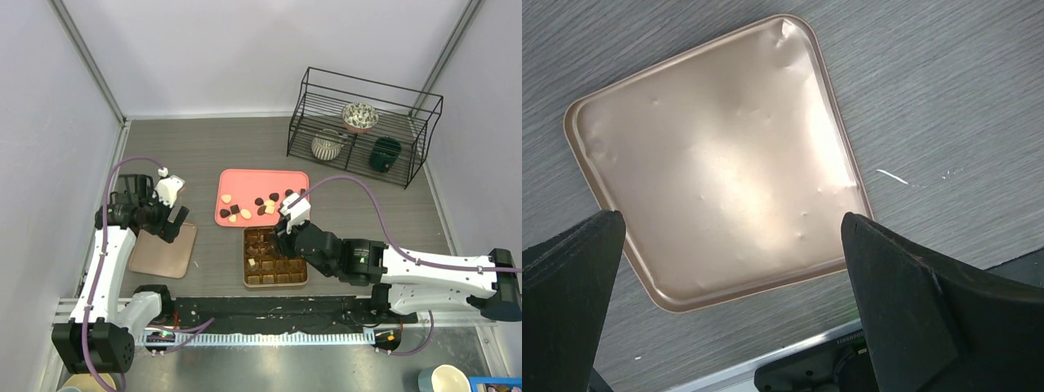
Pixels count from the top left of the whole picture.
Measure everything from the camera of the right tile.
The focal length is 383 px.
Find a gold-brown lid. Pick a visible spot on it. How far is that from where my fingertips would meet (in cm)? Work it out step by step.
Where the fingertips would meet: pixel (732, 218), depth ≈ 14.9 cm
Gold-brown lid: pixel (715, 160), depth ≈ 27.6 cm
Ahead = object depth - fingertip depth = 27.6 - 14.9 = 12.7 cm
Right of the fingertips ≈ -1.4 cm
Down from the fingertips ≈ -2.6 cm
Total distance = sqrt(ahead^2 + right^2 + down^2) = sqrt(12.7^2 + (-1.4)^2 + (-2.6)^2) = 13.0 cm
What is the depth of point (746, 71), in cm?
25.3
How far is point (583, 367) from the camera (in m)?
0.111
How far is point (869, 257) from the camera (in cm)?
11.9
